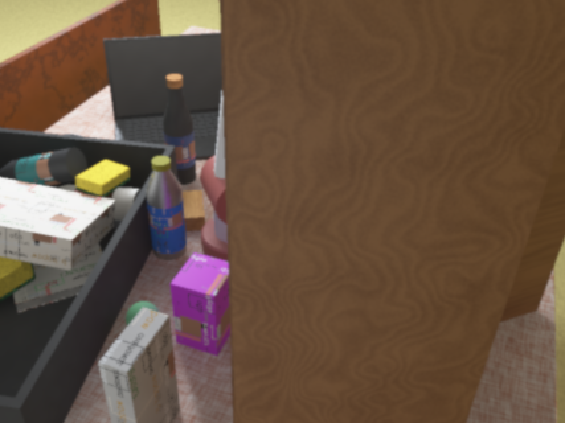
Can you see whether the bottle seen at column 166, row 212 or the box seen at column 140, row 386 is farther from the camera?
The bottle.
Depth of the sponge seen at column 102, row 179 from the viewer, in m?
1.083 metres.
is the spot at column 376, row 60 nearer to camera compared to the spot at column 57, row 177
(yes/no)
Yes.
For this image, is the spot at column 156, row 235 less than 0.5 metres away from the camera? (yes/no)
No.
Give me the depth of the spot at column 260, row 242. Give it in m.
0.456 metres.
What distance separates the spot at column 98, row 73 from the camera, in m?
1.815 metres.
